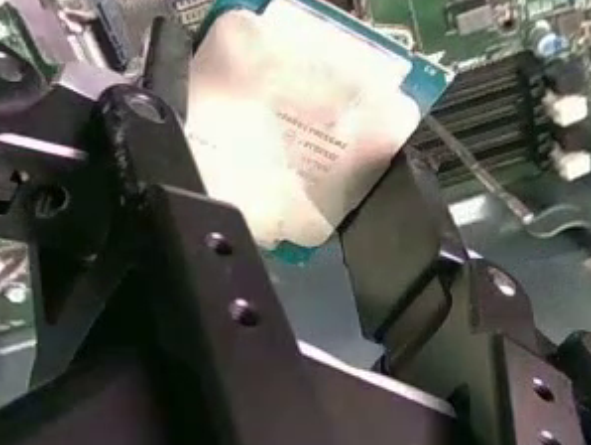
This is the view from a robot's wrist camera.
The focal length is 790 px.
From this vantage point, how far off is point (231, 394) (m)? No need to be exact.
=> ~0.07 metres.
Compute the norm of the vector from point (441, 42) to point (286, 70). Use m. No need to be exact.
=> ~0.11 metres.
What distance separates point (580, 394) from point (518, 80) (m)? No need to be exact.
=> ~0.14 metres.
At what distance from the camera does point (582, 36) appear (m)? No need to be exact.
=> ~0.24 metres.
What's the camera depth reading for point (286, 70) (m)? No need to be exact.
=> ~0.14 metres.
